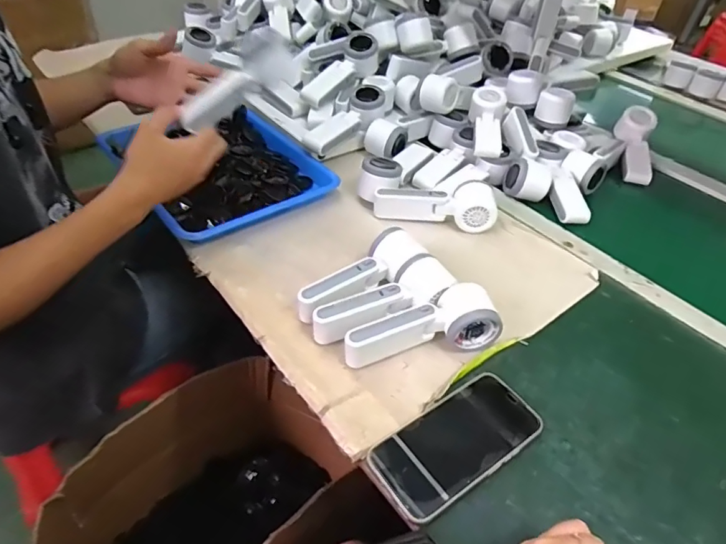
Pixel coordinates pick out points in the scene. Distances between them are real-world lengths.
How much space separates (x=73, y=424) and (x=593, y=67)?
1.313 m

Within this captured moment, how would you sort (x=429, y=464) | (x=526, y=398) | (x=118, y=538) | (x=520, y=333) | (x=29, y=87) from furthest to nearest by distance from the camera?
(x=118, y=538) > (x=29, y=87) > (x=520, y=333) > (x=526, y=398) > (x=429, y=464)

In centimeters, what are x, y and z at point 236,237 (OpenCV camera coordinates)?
(-16.7, -4.6, 64.3)

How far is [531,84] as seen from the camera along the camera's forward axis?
86.2 cm

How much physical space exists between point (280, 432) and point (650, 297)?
0.734 metres

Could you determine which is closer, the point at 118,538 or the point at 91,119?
the point at 91,119

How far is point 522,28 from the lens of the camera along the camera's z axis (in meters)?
1.060

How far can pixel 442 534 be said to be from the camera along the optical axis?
38.9cm

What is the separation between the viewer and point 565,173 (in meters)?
0.770

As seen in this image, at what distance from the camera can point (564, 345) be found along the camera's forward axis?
55.8 centimetres

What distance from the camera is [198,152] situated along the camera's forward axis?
59.9 cm

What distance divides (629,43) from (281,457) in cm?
138.9

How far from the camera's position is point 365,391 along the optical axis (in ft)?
1.576

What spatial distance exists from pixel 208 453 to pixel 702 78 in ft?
4.551

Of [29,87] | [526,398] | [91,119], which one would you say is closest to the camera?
[526,398]

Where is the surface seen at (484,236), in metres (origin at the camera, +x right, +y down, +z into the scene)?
(0.171, -0.049, 0.683)

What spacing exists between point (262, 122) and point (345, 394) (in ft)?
1.940

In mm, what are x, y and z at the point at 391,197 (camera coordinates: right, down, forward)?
(41, -105, 685)

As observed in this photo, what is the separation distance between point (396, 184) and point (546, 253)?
23.2 centimetres

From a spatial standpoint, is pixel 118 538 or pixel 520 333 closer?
pixel 520 333

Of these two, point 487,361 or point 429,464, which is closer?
point 429,464

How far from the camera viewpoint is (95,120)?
0.774m

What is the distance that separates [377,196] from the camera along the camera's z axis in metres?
0.682
